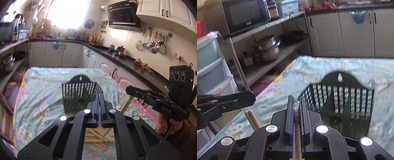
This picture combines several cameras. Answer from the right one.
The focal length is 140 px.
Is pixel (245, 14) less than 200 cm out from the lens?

Yep.

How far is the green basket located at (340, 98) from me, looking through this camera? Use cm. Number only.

35.2

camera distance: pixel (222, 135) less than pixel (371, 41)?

Yep.

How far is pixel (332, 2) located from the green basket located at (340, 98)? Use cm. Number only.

175.7

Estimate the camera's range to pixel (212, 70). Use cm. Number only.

82.9

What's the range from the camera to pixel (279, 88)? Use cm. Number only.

62.4

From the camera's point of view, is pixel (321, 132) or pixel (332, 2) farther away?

pixel (332, 2)

